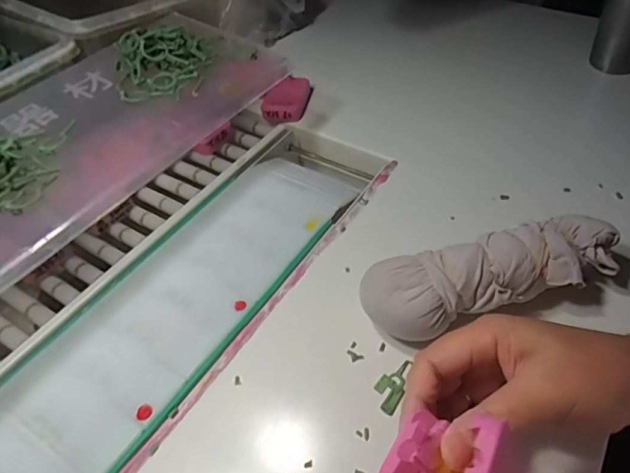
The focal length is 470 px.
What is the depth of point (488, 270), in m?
0.331
